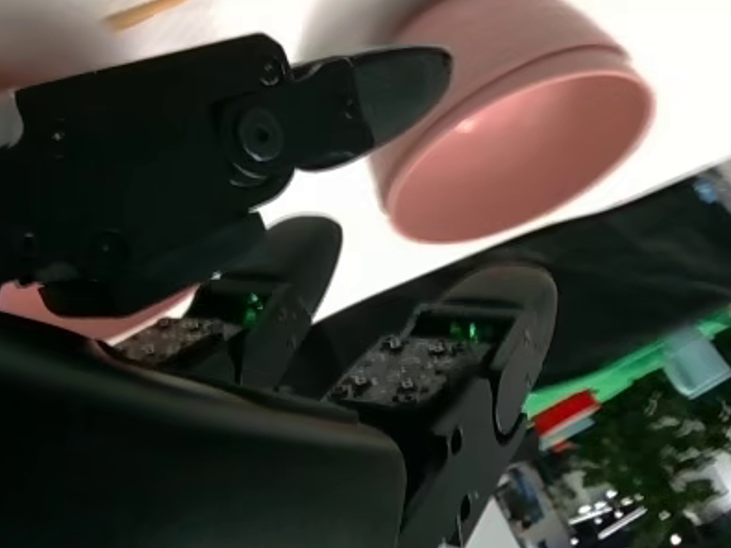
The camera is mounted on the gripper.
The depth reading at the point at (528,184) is 361 mm.
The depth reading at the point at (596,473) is 3970 mm.
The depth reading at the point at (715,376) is 1022 mm.
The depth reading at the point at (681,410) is 3624 mm.
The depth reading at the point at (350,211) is 420 mm.
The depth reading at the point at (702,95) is 528 mm.
